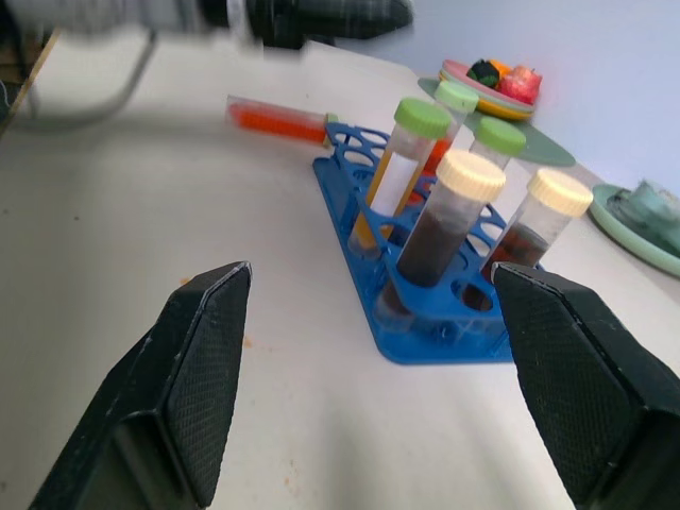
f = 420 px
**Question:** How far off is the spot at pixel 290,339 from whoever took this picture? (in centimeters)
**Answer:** Close to 24.2 centimeters.

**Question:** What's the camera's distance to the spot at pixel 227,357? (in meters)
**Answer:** Around 0.082 meters.

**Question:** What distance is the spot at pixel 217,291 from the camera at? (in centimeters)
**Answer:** I'd say 8.0 centimeters.

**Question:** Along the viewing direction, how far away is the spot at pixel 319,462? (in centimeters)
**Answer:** Approximately 19.1 centimeters.

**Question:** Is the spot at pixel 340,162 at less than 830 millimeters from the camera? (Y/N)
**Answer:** Y

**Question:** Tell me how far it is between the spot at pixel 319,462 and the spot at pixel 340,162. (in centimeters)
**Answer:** It's about 22.3 centimeters.

